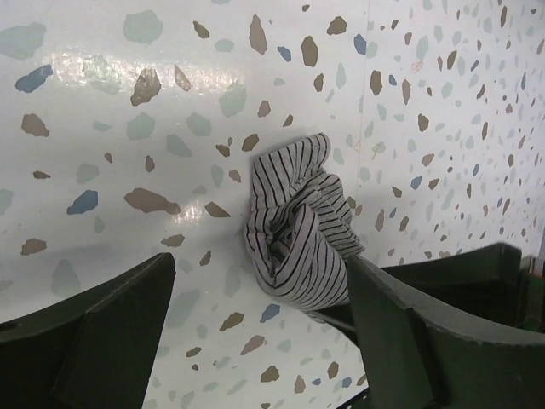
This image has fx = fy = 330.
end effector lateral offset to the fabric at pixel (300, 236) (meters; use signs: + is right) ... +0.02
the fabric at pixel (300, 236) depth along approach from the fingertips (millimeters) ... 39
